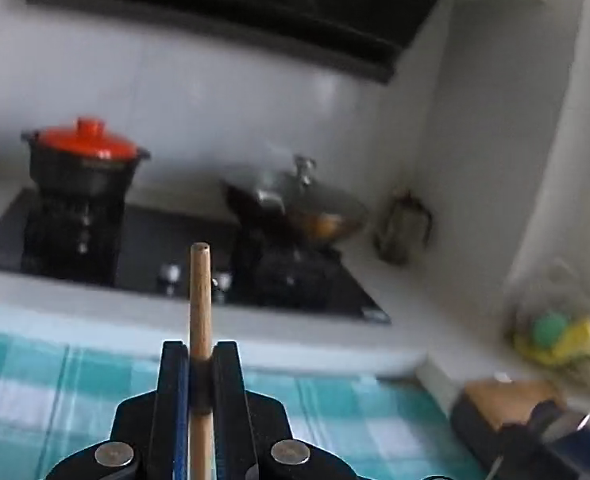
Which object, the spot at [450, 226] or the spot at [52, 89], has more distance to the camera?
the spot at [450, 226]
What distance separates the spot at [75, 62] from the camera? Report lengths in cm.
101 cm
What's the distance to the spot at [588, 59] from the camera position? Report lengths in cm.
86 cm
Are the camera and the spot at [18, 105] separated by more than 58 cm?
yes
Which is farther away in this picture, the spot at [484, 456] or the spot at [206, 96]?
the spot at [206, 96]
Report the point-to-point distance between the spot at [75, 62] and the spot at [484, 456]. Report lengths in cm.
115 cm
